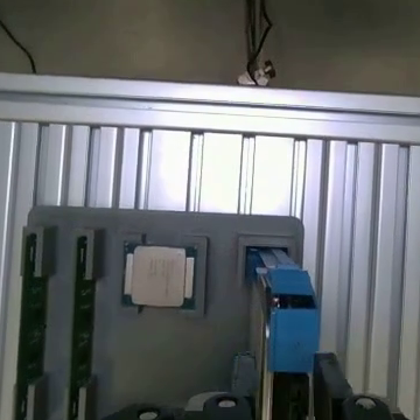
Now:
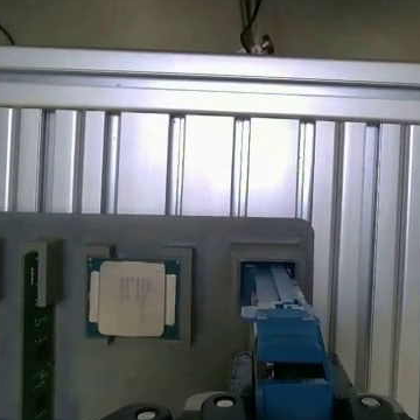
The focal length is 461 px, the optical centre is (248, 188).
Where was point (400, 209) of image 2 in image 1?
[373, 210]
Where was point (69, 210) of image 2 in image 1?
[109, 205]
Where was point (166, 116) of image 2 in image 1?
[188, 133]
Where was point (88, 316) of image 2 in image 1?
[123, 289]
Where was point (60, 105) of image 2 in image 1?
[103, 123]
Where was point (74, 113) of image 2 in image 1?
[115, 130]
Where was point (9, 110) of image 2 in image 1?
[63, 126]
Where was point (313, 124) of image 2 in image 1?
[305, 141]
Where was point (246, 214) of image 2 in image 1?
[251, 212]
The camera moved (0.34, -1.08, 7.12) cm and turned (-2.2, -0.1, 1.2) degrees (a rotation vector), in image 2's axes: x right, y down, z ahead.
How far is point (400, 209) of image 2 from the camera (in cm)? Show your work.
Same point in image 1: (373, 210)
Lens distortion: small
With the camera's turn undone = (373, 210) rotated by (2.2, 0.1, -1.2) degrees = (374, 190)
Parallax in x = 374 − 400 = -26 px
Pixels from centre = 374 − 248 = 126 px
Depth = (focal length × move right − pixels from centre × move ahead) / parallax = (461 × 0.34 − 126 × 7.12) / (-26) = (156.74 − 897.12) / (-26) = -740.38 / (-26) = 28.5 cm
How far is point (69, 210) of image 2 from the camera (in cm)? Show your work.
Same point in image 1: (109, 205)
Lens distortion: small
With the camera's turn undone = (109, 205) rotated by (2.2, 0.1, -1.2) degrees = (110, 190)
Parallax in x = 110 − 69 = 41 px
Pixels from centre = 110 − 248 = -138 px
Depth = (focal length × move right − pixels from centre × move ahead) / parallax = (461 × 0.34 − (-138) × 7.12) / 41 = (156.74 − (-982.56)) / 41 = 1139.3 / 41 = 27.8 cm
